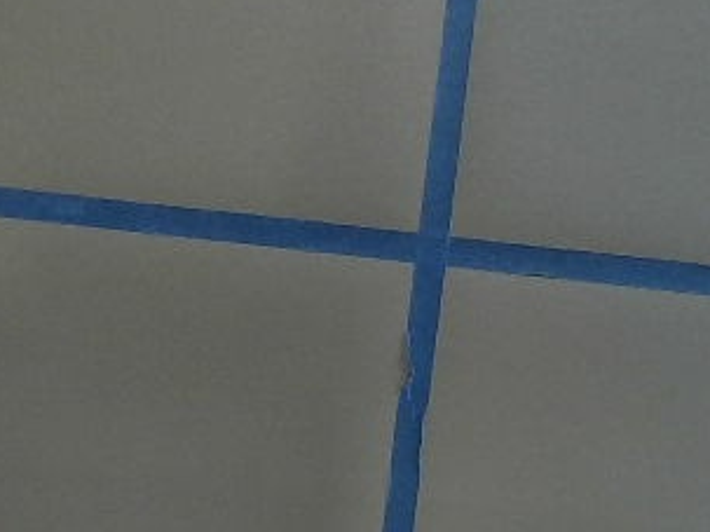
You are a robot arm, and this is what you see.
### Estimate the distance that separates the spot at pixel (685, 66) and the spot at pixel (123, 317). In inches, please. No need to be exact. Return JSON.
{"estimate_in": 8}

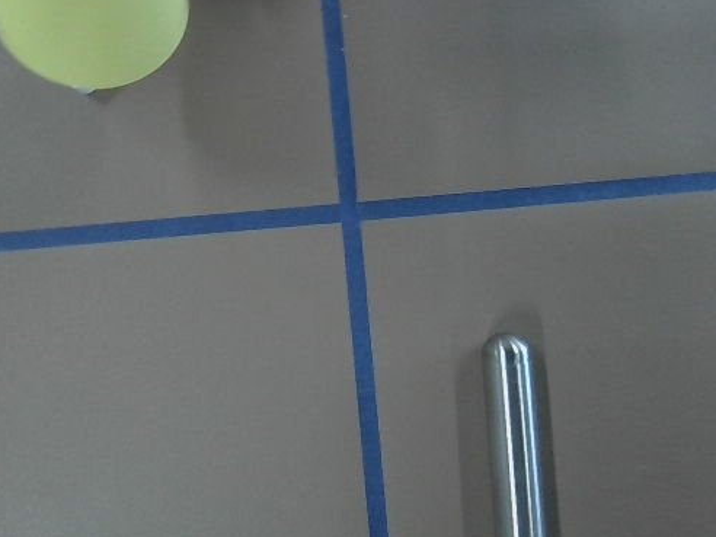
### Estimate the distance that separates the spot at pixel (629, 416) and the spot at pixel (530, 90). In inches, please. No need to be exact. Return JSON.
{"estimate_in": 7}

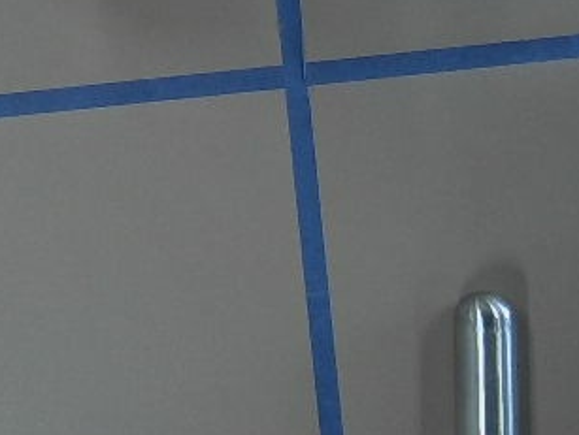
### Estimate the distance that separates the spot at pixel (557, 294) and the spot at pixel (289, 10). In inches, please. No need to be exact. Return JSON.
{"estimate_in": 6}

